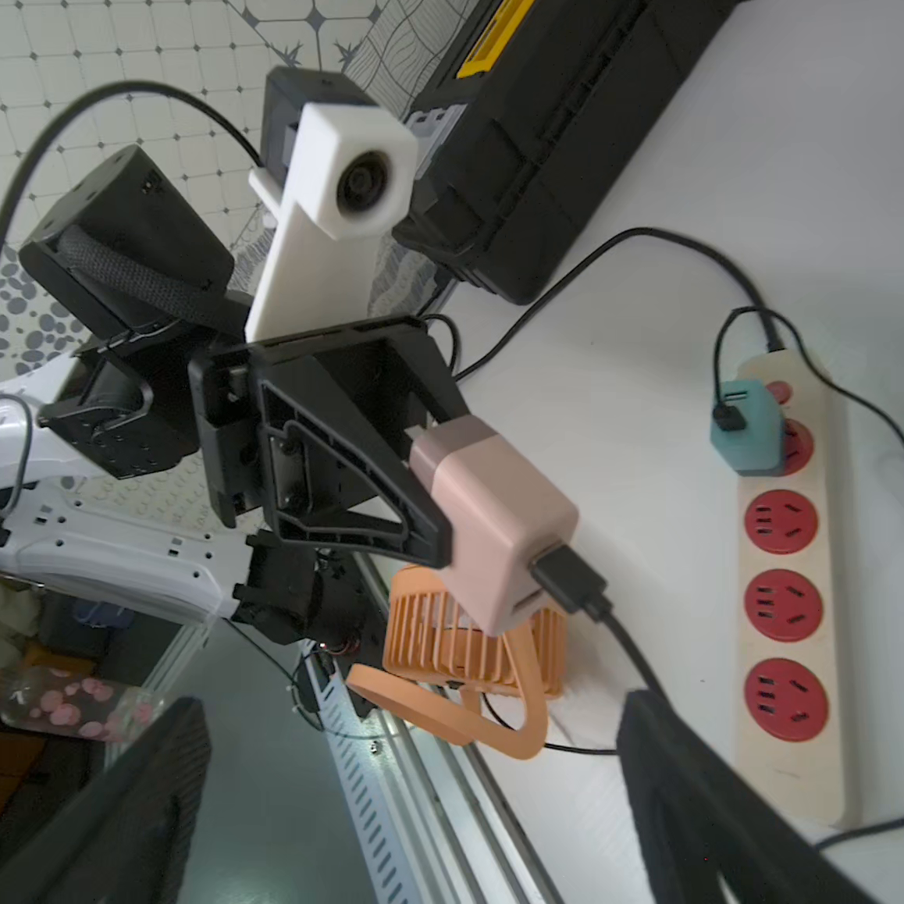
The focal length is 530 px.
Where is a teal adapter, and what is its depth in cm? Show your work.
Pixel: (746, 433)
Edge pixels: (747, 379), (747, 475)
Size in pixels = 475 - 379 = 96 px
True size: about 5.2 cm
Depth = focal length * true size / size in pixels = 530 * 5.2 / 96 = 28.7 cm
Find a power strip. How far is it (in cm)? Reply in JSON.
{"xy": [793, 745], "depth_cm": 26.0}
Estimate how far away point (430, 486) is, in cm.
15.3
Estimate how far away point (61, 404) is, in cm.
30.5
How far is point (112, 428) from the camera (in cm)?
28.8
